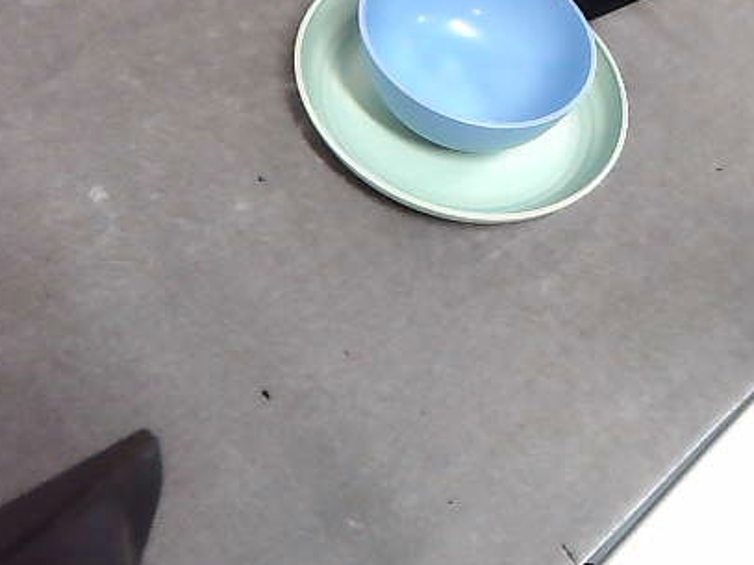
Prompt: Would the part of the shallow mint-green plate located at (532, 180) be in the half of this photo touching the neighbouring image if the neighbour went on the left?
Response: No

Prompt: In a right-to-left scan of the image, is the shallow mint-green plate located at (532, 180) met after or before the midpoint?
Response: Before

